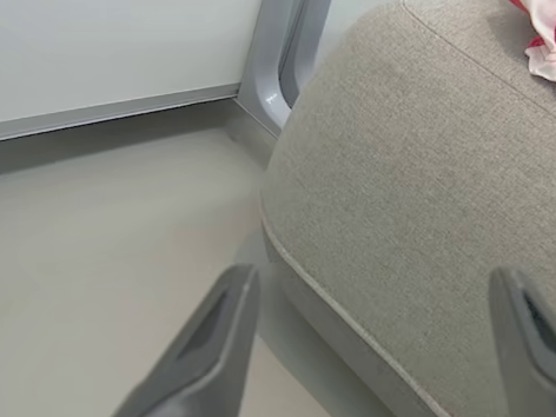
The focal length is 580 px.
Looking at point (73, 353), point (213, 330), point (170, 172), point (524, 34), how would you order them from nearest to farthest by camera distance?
1. point (213, 330)
2. point (524, 34)
3. point (73, 353)
4. point (170, 172)

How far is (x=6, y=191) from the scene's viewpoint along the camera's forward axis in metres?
0.59

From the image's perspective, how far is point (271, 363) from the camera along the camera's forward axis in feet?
1.74

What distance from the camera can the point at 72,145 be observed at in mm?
671

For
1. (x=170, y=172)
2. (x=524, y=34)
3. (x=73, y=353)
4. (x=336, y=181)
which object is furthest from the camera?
(x=170, y=172)

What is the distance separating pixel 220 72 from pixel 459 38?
1.230 ft

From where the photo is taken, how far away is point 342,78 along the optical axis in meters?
0.41

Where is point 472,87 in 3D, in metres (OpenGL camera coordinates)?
(0.121, 0.075, -0.350)

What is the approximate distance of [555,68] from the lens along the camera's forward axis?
0.33m

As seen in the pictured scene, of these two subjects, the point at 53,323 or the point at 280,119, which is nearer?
the point at 53,323

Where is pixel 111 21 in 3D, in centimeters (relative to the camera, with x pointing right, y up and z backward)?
(-14.7, 16.8, -55.7)

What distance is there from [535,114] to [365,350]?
21.7cm

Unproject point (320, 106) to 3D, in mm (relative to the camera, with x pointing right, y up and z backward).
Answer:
(33, 74, -427)

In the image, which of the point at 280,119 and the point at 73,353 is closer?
the point at 73,353

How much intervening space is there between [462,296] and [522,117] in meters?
0.12

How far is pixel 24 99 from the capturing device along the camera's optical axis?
1.802 feet

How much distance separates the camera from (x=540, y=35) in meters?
0.34

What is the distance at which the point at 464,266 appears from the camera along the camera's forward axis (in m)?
0.35

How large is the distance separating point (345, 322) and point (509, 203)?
16.8 centimetres

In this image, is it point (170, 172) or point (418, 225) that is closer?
point (418, 225)

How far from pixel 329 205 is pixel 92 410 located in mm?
241

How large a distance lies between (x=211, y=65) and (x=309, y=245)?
313 millimetres

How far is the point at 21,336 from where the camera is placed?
484 millimetres
